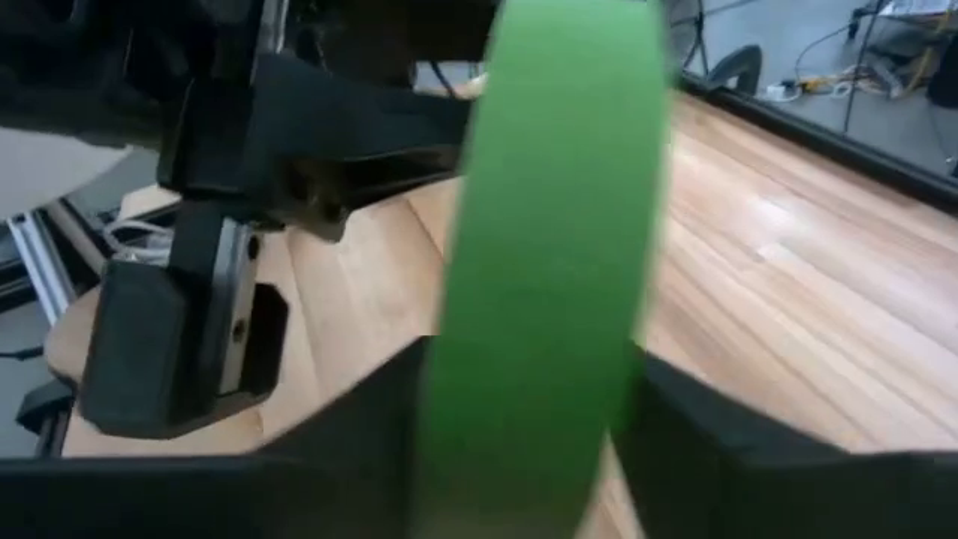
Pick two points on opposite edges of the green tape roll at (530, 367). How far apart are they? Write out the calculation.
Actual size ~ 2.7 cm
Opposite edges: (452, 258), (642, 285)
Apparent size = sqrt((642 - 452)**2 + (285 - 258)**2) = 192 px
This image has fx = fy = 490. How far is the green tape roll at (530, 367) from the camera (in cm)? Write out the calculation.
Distance = focal length * actual size / apparent size = 490 * 2.7 / 192 = 6.9 cm
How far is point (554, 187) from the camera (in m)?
0.07
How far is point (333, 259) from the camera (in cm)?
48.7
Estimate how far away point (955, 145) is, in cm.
176.5
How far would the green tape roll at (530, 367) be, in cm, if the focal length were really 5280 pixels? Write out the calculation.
Distance = focal length * actual size / apparent size = 5280 * 2.7 / 192 = 74.3 cm
